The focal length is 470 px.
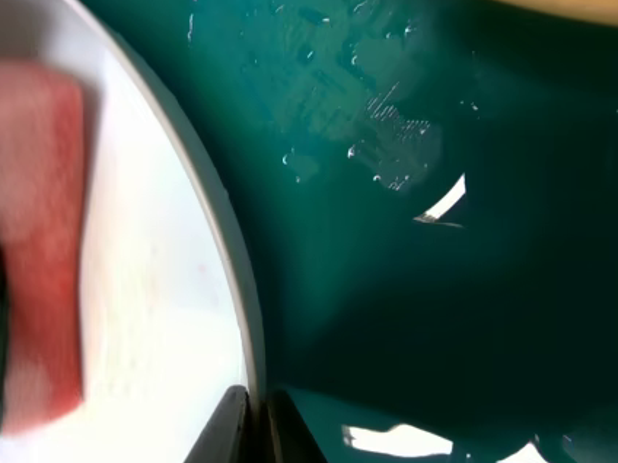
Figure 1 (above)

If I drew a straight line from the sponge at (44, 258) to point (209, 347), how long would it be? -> around 48 mm
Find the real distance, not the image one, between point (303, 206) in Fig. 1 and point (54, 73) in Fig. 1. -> around 67 mm
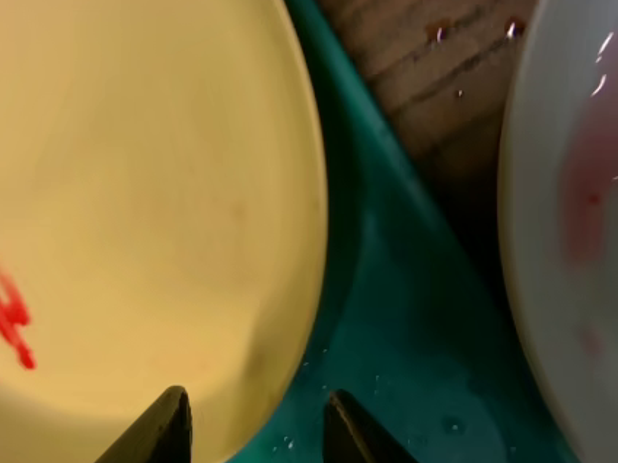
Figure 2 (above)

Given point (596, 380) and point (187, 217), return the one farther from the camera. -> point (187, 217)
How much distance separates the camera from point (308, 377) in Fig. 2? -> around 128 mm
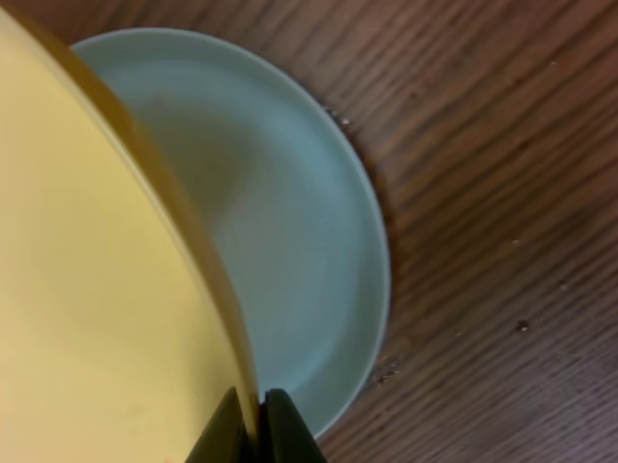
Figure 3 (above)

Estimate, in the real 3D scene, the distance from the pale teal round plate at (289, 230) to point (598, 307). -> around 118 mm
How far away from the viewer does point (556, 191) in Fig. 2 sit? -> around 97 mm
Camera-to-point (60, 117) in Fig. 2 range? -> around 133 mm
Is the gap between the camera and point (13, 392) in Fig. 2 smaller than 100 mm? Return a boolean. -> false
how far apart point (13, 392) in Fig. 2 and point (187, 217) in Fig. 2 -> around 99 mm
